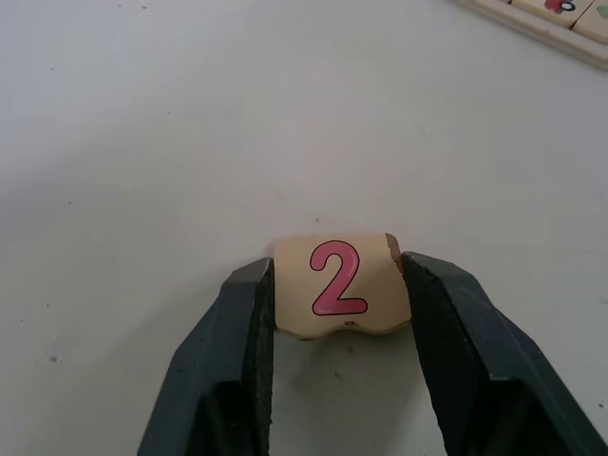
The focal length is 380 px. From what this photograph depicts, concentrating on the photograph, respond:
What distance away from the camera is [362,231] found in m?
0.11

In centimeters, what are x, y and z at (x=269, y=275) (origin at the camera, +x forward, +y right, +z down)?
(9.2, -0.9, 1.2)

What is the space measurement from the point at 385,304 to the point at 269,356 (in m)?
0.03

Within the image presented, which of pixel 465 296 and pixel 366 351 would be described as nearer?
pixel 465 296

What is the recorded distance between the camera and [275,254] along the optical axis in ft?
0.33

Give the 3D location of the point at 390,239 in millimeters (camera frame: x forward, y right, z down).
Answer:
(102, 23, 3)

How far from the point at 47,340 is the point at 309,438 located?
0.214 feet

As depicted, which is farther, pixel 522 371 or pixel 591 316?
pixel 591 316

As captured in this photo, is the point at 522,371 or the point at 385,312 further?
the point at 385,312

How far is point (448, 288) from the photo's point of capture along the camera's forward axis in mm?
73

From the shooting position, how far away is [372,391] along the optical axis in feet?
0.28

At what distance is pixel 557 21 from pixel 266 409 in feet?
0.59

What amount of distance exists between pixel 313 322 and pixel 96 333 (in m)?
0.05

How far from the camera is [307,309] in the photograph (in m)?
0.09

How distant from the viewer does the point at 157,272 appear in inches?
3.85

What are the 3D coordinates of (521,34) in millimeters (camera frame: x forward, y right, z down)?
(149, 87, -78)

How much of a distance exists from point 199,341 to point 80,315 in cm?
4.5

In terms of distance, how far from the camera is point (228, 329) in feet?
0.21

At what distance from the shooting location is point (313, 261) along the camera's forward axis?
0.326 feet

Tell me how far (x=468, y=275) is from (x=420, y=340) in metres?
0.02

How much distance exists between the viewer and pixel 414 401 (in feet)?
0.28
